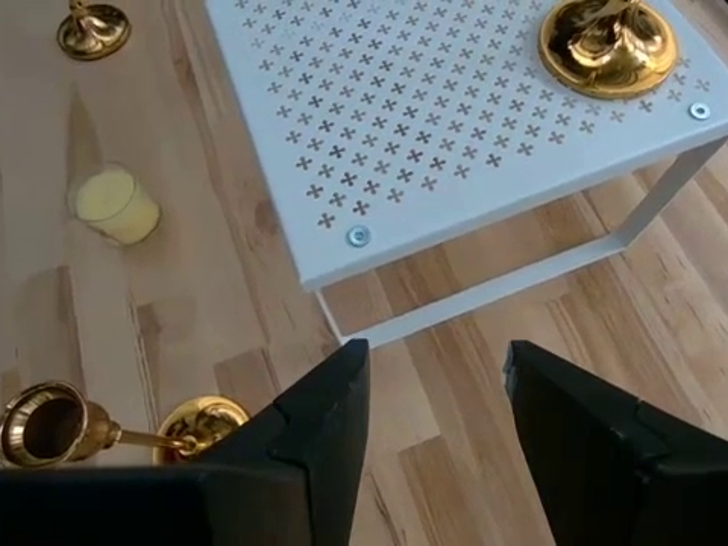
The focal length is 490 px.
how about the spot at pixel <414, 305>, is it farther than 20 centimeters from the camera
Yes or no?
yes
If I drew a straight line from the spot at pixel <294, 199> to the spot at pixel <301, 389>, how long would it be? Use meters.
The distance is about 0.151 meters.
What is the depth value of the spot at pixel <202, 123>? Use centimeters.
44.2 centimeters from the camera.
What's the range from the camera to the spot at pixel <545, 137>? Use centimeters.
22.2 centimeters from the camera.
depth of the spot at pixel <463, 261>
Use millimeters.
It's 370 millimeters away.
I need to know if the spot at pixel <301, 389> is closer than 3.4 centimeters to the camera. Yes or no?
no
